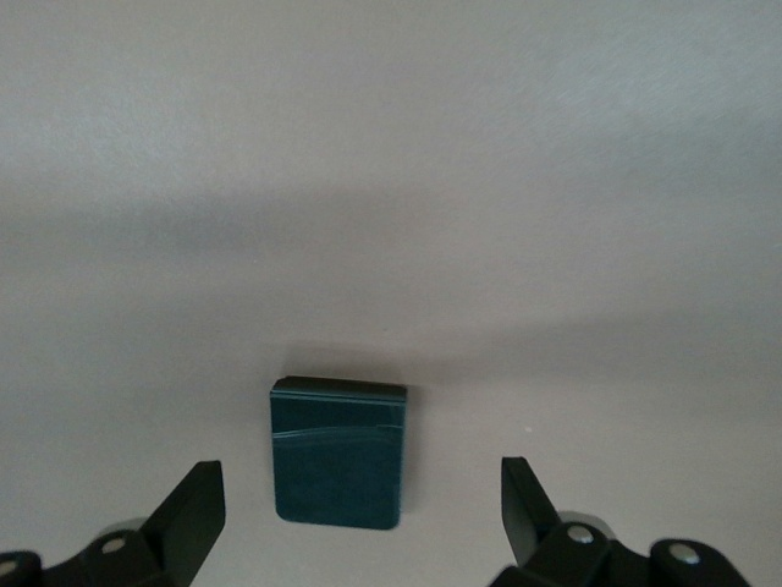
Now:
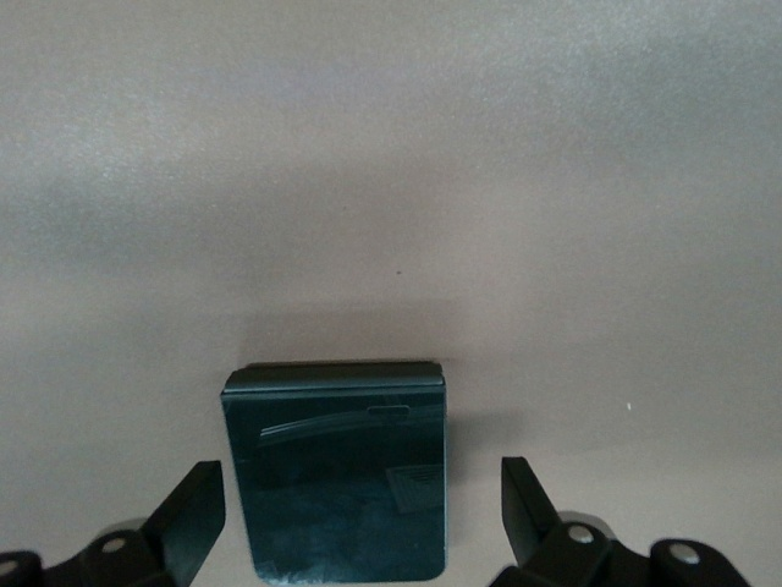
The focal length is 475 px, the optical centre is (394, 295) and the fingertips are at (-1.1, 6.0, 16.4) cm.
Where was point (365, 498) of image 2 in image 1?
[350, 468]
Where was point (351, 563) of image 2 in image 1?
[338, 512]
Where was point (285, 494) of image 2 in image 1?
[301, 461]
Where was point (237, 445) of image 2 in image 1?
[276, 427]
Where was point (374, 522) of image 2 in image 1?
[354, 485]
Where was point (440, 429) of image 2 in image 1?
[400, 430]
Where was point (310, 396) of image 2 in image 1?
[324, 400]
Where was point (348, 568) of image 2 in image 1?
[336, 515]
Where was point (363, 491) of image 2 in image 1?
[349, 463]
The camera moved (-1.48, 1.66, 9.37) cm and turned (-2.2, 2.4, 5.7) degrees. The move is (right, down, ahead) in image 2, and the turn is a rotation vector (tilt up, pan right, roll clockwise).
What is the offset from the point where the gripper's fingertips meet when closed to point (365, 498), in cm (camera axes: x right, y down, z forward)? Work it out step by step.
In image 1: (350, 468)
Lens distortion: small
Without the rotation = (350, 468) rotated by (2.2, -2.4, -5.7) degrees = (347, 453)
Shift in y = 453 − 498 = -45 px
Pixels from centre = 453 − 295 = 158 px
Depth = (focal length × move down − pixels from centre × move ahead) / shift = (475 × 1.66 − 158 × 9.37) / (-45) = (788.5 − 1480.46) / (-45) = -691.96 / (-45) = 15.4 cm
Right of the camera = (x − centre x) × depth / focal length = (365 − 394) × 15.4 / 475 = -0.9 cm
Down from the camera = (y − centre y) × depth / focal length = (498 − 295) × 15.4 / 475 = 6.6 cm
From the fingertips = (right, down, depth) − fingertips = (-0.9, 6.6, 15.4) − (-1.1, 6.0, 16.4) = (0.2, 0.6, -1.0) cm
Between the fingers? yes
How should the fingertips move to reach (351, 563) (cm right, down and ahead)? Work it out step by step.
In image 1: (338, 512)
Lens distortion: small
Without the rotation = (338, 512) rotated by (2.2, -2.4, -5.7) degrees = (340, 497)
Shift in y = 497 − 563 = -66 px
Pixels from centre = 497 − 295 = 202 px
Depth = (focal length × move down − pixels from centre × move ahead) / shift = (475 × 1.66 − 202 × 9.37) / (-66) = (788.5 − 1892.74) / (-66) = -1104.24 / (-66) = 16.7 cm
Right of the camera = (x − centre x) × depth / focal length = (351 − 394) × 16.7 / 475 = -1.5 cm
Down from the camera = (y − centre y) × depth / focal length = (563 − 295) × 16.7 / 475 = 9.4 cm
From the fingertips = (right, down, depth) − fingertips = (-1.5, 9.4, 16.7) − (-1.1, 6.0, 16.4) = (-0.4, 3.4, 0.3) cm
Between the fingers? no
